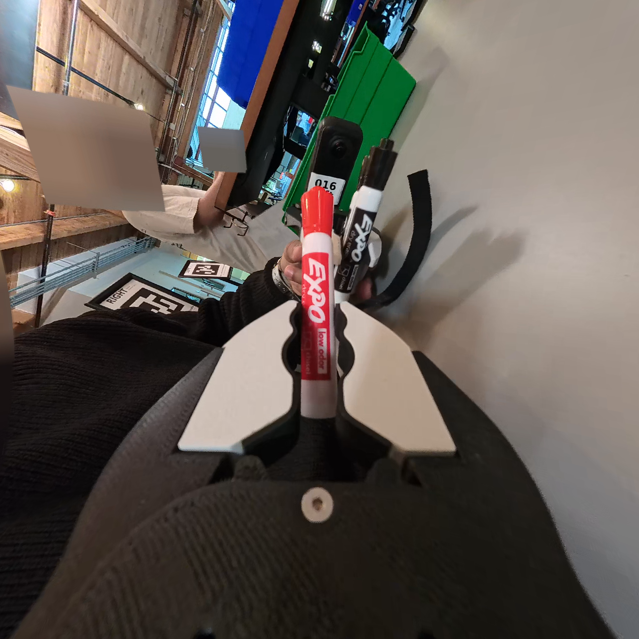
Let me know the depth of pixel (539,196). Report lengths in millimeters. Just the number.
143
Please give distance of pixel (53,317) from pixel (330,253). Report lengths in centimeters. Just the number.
495.8
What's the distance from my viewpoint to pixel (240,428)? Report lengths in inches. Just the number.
2.7
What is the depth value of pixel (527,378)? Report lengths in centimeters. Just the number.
11.5
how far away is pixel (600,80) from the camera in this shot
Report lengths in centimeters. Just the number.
13.6
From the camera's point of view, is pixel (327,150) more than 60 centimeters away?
no
